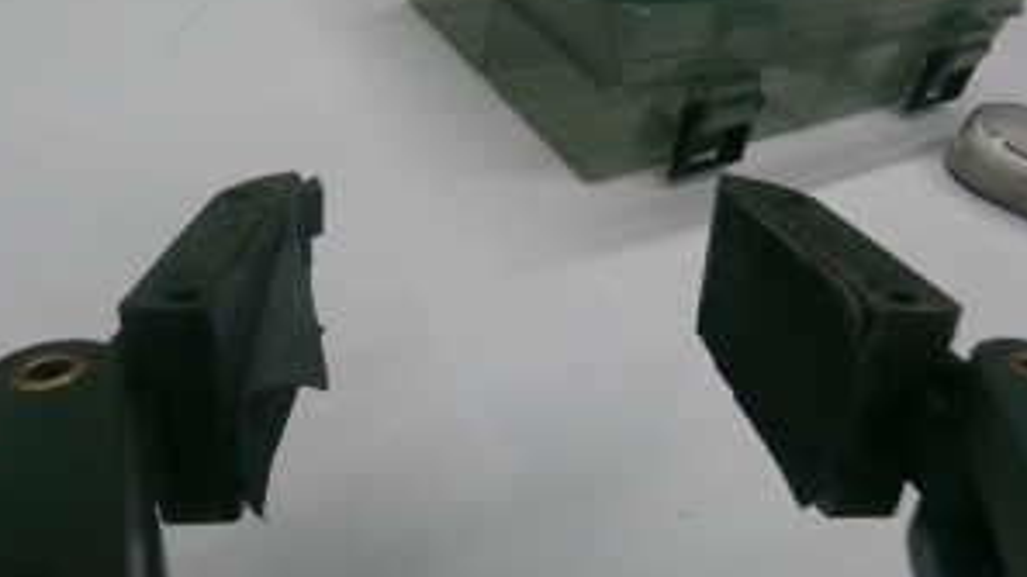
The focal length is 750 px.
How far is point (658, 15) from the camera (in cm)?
18.8
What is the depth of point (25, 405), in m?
0.067
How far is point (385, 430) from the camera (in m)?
0.156
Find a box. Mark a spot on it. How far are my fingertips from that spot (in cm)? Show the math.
Where the fingertips would meet: pixel (504, 248), depth: about 10.8 cm
Box: pixel (696, 8), depth: about 19.4 cm
Ahead = object depth - fingertip depth = 19.4 - 10.8 = 8.6 cm
Right of the fingertips: about 5.4 cm
Down from the fingertips: about -6.6 cm
Distance = sqrt(ahead^2 + right^2 + down^2) = sqrt(8.6^2 + 5.4^2 + (-6.6)^2) = 12.1 cm
